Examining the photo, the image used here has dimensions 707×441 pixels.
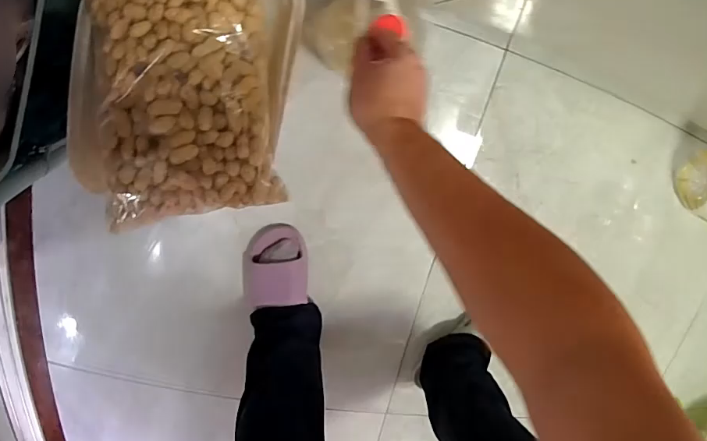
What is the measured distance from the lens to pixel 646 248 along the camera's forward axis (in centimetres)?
93.2

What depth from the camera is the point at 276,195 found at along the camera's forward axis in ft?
1.641

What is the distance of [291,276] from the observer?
831 mm

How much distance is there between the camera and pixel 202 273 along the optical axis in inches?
33.46

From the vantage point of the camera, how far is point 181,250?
2.789 ft

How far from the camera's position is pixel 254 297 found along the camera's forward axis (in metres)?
0.842

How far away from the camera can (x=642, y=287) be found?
38.37 inches

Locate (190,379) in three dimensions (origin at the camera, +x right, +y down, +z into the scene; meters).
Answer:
(-0.344, 0.303, 0.894)

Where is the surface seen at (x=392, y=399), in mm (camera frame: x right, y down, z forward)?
(73, 389, 997)

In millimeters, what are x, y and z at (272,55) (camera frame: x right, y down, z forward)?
(-92, -171, 480)

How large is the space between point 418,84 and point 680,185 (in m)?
0.782

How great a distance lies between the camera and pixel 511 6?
0.727 m

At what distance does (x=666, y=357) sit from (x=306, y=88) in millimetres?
1157

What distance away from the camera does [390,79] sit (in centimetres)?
40.9

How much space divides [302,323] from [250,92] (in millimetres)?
465

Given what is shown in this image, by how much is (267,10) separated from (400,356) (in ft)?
2.386
